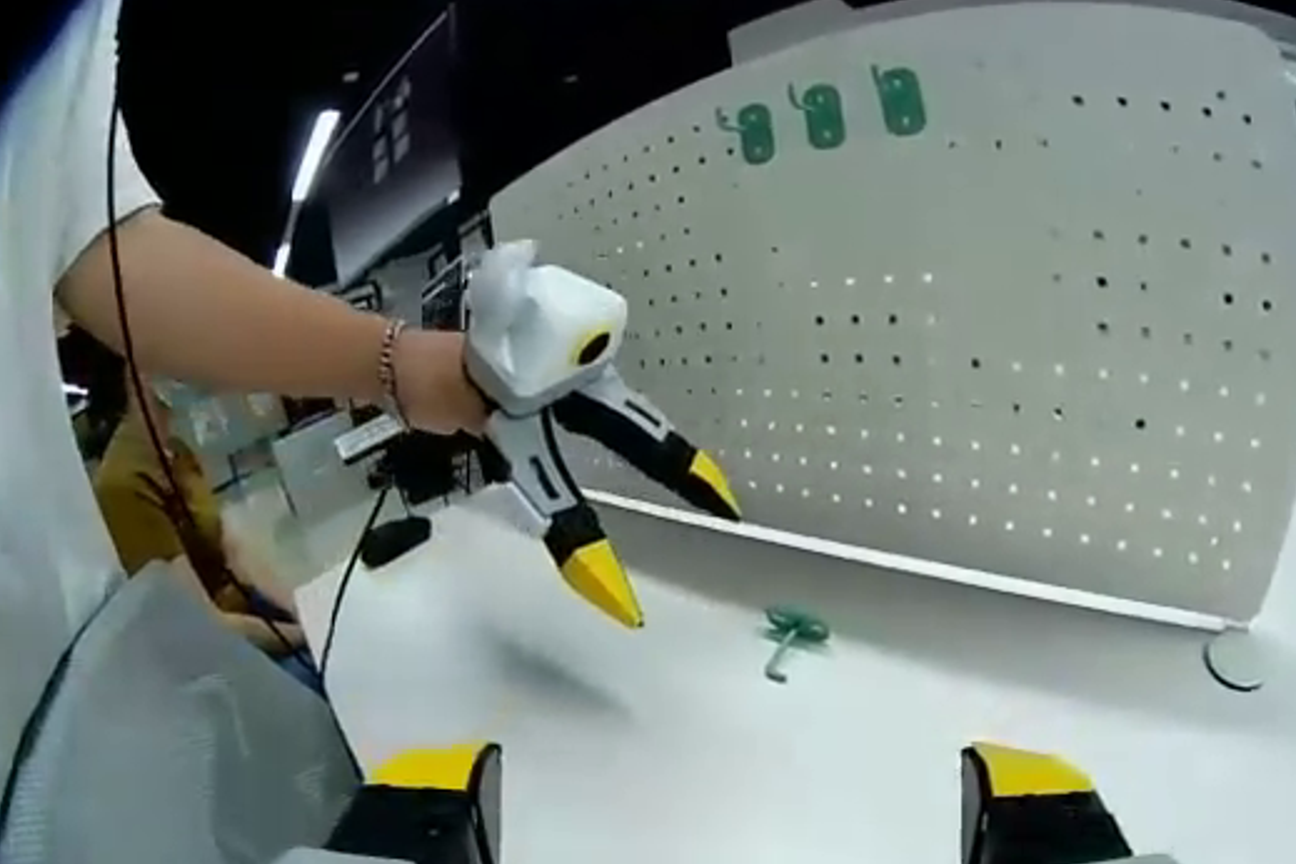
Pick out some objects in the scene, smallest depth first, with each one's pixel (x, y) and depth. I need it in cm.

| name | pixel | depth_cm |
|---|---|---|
| green plastic hook | [752, 126] | 28.9 |
| green plastic hook | [790, 628] | 32.4 |
| black computer mouse | [385, 543] | 52.4 |
| black monitor screen | [398, 166] | 62.8 |

